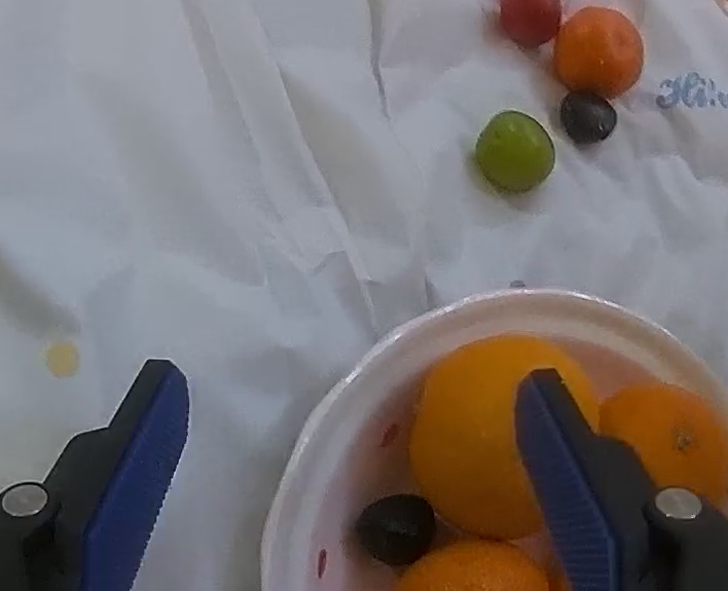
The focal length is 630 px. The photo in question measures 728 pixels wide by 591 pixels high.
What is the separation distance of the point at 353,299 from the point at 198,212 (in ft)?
0.190

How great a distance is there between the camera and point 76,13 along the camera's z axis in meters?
0.198

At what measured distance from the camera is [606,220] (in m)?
0.255

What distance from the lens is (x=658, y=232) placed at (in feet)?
0.855

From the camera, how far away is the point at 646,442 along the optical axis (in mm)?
183

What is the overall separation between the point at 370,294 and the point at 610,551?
5.58 inches

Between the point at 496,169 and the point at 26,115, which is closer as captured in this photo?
the point at 26,115

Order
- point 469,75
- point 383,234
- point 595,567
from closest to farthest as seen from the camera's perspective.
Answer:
point 595,567
point 383,234
point 469,75

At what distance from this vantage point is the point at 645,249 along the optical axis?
0.256 metres

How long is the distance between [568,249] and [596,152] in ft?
0.173

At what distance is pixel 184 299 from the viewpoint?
0.190 m

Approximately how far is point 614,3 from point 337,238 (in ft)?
0.686

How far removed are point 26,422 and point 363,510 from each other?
0.103m

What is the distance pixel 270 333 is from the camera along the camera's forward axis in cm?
19.5

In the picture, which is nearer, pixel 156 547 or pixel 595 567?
pixel 595 567

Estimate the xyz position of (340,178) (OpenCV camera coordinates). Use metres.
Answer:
(-0.008, -0.041, 0.220)

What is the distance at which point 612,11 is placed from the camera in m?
0.256

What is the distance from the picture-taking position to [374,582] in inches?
7.31

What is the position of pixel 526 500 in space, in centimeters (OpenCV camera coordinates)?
(4.6, 5.9, 17.0)

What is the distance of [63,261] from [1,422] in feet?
0.166

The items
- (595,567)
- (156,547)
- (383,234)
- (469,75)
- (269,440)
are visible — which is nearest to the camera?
(595,567)

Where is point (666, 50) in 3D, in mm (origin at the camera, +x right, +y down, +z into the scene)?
(160, -123, 286)

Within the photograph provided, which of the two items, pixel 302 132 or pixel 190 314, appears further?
pixel 302 132
